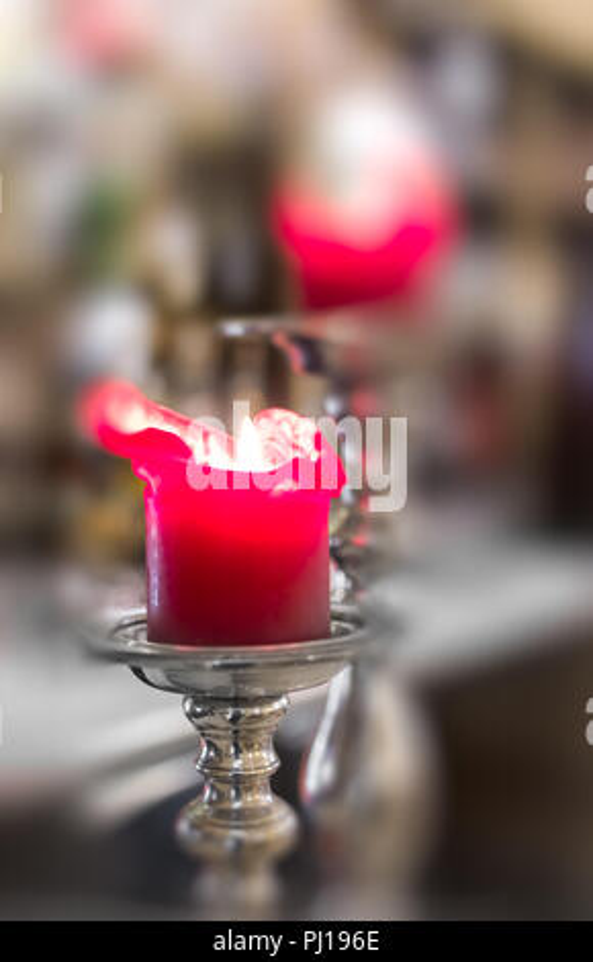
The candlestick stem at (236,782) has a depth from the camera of 69.6 centimetres.
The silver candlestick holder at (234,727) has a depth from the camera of 68.6 centimetres.
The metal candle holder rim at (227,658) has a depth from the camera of 63.7 centimetres.
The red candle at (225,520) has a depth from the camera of 66.2 centimetres.
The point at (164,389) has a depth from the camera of 79.2 centimetres.
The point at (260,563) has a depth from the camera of 66.0 centimetres.
